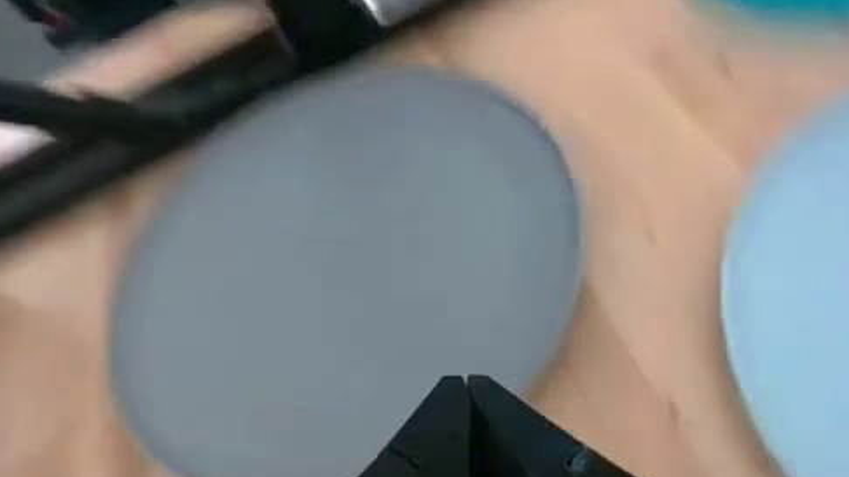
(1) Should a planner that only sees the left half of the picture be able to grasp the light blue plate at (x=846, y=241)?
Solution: no
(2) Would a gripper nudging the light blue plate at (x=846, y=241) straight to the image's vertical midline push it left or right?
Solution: left
